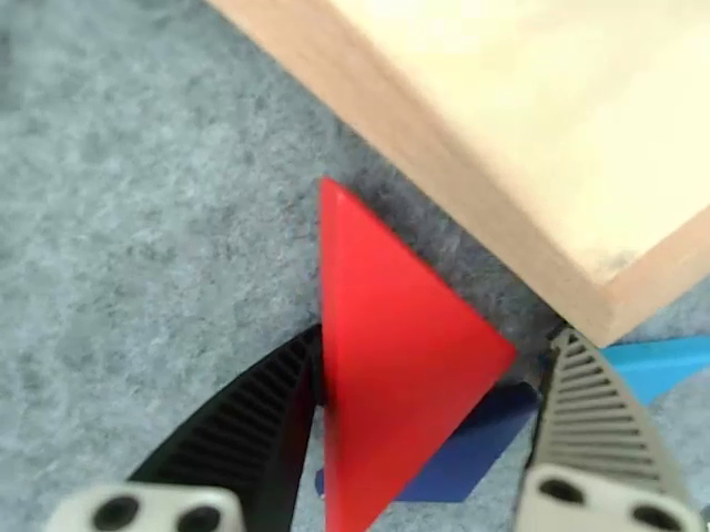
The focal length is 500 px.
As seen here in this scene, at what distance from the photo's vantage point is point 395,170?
96 mm

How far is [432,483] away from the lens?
144mm

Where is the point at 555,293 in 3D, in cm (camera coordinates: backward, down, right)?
(-11.2, 0.6, 4.5)

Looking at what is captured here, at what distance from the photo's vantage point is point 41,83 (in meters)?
0.076

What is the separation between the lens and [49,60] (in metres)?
0.075

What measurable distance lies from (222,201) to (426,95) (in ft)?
0.135

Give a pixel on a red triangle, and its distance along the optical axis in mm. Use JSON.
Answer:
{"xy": [389, 378], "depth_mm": 107}

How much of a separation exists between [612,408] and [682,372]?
5.7 cm

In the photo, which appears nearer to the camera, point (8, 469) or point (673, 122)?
point (673, 122)

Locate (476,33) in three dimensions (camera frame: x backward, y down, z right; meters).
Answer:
(-0.081, -0.038, 0.020)

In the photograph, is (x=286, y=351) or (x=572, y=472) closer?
(x=572, y=472)

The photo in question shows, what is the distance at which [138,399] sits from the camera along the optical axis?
119mm

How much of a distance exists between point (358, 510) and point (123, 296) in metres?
0.074

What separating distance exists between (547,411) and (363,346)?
0.120 feet

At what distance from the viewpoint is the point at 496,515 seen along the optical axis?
0.184 m

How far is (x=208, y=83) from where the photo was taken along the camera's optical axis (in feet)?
0.265

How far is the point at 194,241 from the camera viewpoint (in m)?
0.097

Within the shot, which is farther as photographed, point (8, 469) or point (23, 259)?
point (8, 469)

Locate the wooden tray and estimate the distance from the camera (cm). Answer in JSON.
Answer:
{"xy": [445, 149], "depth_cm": 8.9}
